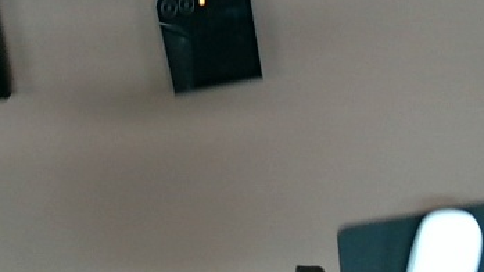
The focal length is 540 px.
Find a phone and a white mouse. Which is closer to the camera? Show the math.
Phone: pixel (208, 28), depth ≈ 41.3 cm
White mouse: pixel (445, 256), depth ≈ 48.4 cm
Depths: 41.3 < 48.4
Closer: phone
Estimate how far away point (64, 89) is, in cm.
43.8
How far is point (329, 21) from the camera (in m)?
0.420
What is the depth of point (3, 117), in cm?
44.6
